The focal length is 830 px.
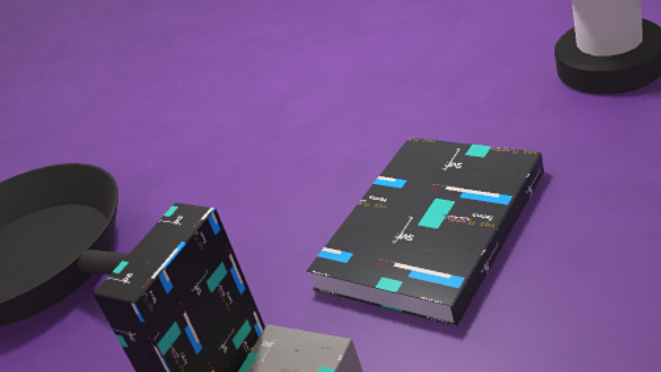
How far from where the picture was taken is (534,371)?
62.5 cm

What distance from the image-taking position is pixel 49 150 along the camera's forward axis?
3.631 feet

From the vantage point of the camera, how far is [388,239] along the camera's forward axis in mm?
747

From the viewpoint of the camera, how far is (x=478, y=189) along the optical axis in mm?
771

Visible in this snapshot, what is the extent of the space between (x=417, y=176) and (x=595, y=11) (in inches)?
10.10

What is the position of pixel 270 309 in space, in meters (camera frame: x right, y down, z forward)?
(-0.054, 0.110, 0.749)

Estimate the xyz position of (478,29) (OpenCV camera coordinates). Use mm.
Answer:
(193, -203, 1069)

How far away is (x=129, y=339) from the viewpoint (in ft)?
1.803

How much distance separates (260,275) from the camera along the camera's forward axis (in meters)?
0.790

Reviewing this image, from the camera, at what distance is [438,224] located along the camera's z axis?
747mm

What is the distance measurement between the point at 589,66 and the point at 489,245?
0.890 feet

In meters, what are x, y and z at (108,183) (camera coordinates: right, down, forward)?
(-0.249, -0.003, 0.921)

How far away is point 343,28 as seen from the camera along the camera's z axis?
1177 mm

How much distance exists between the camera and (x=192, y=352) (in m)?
0.569

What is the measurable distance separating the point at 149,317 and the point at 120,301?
21 millimetres
